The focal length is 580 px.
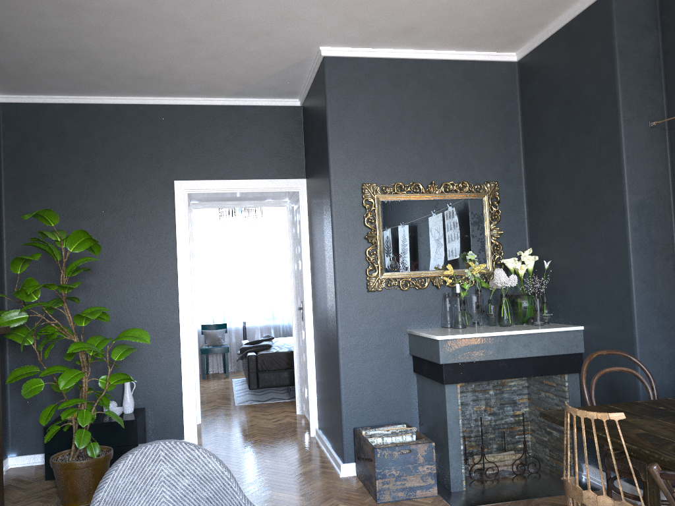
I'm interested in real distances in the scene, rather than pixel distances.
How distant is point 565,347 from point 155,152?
359 cm

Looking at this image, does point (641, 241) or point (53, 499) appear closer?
point (641, 241)

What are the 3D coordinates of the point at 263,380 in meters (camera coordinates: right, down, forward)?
(-0.86, 1.37, 6.79)

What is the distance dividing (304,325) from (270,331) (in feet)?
12.4

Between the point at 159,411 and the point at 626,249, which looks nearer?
the point at 626,249

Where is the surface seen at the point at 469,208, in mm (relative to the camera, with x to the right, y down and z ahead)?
(971, -396, 4296)

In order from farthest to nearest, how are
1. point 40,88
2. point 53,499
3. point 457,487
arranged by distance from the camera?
point 40,88 → point 53,499 → point 457,487

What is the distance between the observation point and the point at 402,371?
416cm

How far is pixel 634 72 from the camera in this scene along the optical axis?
11.1 feet

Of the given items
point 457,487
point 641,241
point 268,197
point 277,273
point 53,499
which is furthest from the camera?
point 277,273

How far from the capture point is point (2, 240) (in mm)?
4730

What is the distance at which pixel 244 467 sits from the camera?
4335 millimetres

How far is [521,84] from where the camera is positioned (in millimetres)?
4404

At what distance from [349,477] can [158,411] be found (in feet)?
6.05

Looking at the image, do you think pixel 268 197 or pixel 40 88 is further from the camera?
pixel 268 197

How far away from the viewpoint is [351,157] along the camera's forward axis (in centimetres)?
416

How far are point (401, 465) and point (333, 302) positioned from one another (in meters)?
1.22

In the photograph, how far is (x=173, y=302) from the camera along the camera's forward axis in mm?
4972

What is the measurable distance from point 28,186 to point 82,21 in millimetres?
1784

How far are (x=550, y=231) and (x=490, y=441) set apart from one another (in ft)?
5.13

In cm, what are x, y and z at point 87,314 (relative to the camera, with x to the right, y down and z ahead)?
(-156, 33, 365)

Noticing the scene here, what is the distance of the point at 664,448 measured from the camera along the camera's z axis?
1921 millimetres

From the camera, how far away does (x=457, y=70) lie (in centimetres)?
435
